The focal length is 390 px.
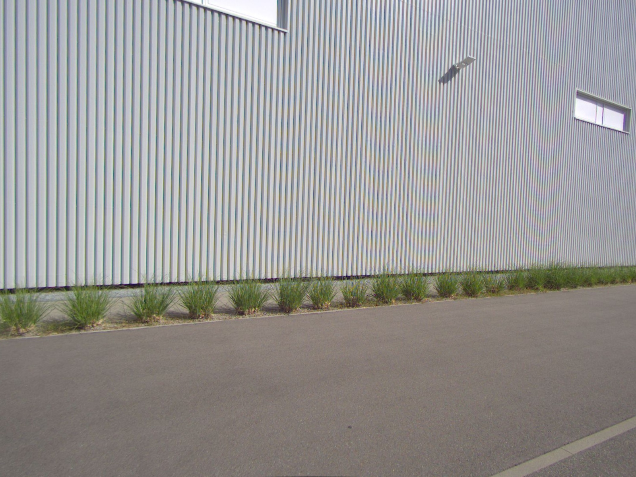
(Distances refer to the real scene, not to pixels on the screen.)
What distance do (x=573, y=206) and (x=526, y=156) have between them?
3.48 meters

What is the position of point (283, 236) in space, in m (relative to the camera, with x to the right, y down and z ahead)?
(-0.82, -0.04, 9.14)

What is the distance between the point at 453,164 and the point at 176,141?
8.05 m

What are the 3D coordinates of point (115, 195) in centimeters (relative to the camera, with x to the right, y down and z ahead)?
(-387, -79, 743)

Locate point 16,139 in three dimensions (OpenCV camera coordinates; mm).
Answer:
(-5090, -1606, 6556)

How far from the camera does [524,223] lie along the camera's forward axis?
45.2 feet

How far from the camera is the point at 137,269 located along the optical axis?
7606 mm

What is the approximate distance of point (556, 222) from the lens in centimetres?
1469

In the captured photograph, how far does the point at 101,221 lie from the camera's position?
287 inches

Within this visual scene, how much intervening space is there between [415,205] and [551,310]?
4599 mm

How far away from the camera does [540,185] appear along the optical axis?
14182 millimetres

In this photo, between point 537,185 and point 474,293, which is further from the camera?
point 537,185

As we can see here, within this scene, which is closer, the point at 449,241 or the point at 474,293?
the point at 474,293

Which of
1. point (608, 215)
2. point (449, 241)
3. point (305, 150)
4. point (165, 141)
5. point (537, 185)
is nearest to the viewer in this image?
point (165, 141)

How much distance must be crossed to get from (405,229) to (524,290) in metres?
3.28

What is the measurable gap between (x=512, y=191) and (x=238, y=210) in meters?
9.65

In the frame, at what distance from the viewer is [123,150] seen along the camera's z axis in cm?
737

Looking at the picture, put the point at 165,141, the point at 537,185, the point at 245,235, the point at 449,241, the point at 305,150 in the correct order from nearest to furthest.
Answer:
the point at 165,141 → the point at 245,235 → the point at 305,150 → the point at 449,241 → the point at 537,185

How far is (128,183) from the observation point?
7.47 metres

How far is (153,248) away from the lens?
773 cm

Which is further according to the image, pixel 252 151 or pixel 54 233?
pixel 252 151

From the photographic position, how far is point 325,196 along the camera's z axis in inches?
380

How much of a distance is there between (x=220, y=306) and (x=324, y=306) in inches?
70.0
